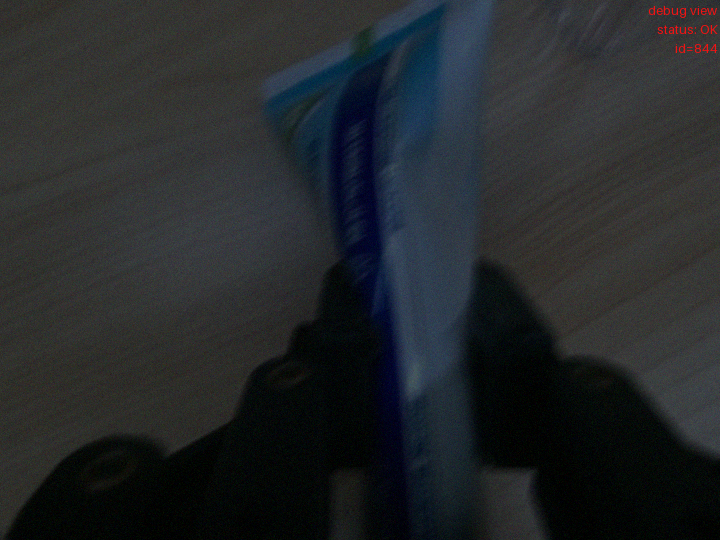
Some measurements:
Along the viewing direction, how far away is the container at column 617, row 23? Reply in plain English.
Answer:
From where the picture was taken, the container at column 617, row 23 is about 12.1 centimeters away.
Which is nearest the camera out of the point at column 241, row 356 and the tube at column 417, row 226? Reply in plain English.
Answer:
The point at column 241, row 356 and the tube at column 417, row 226 differ in depth, and the closer of them is the tube at column 417, row 226.
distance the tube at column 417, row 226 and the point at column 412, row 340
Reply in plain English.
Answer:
In the real scene, the tube at column 417, row 226 and the point at column 412, row 340 are separated by 1.8 centimeters, point to point.
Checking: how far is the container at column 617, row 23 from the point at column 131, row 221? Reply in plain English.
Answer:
distance from the container at column 617, row 23 to the point at column 131, row 221 is roughly 13.6 centimeters
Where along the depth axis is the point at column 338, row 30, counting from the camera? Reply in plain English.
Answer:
The camera's distance to the point at column 338, row 30 comes out to 13.7 centimeters.
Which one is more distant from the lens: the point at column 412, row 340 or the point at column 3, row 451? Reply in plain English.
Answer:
Of the point at column 412, row 340 and the point at column 3, row 451, the one sitting further away is the point at column 3, row 451.
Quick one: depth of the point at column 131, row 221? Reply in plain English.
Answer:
In this image, the depth of the point at column 131, row 221 is roughly 13.2 centimeters.
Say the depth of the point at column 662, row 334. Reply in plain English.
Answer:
The point at column 662, row 334 appears at a camera distance of 11.9 centimeters.
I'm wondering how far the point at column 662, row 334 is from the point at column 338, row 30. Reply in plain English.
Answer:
The estimated distance from the point at column 662, row 334 to the point at column 338, row 30 is 11.7 centimeters.
